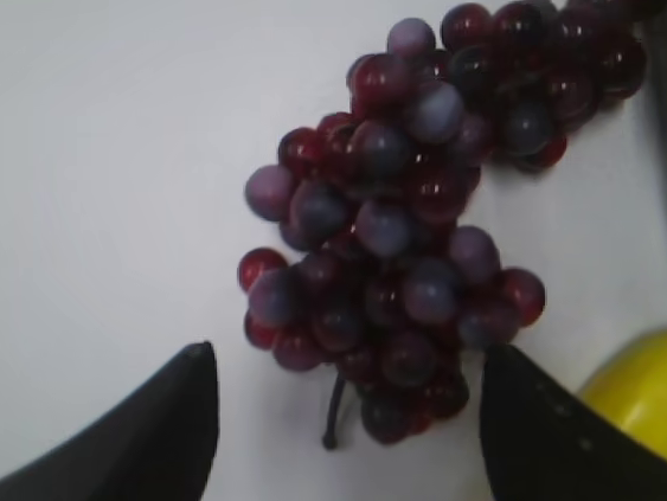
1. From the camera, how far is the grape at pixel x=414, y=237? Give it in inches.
The camera is 6.8in from the grape at pixel x=414, y=237.
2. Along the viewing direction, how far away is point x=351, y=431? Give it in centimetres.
It's 22.6cm away.
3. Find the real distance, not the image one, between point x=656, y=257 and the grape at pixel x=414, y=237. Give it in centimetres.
Close to 11.0cm.
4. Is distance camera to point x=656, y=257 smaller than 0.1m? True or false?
False.
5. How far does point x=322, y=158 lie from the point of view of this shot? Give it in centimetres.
Roughly 17.9cm from the viewpoint.
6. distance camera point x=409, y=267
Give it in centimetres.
I'd say 17.5cm.
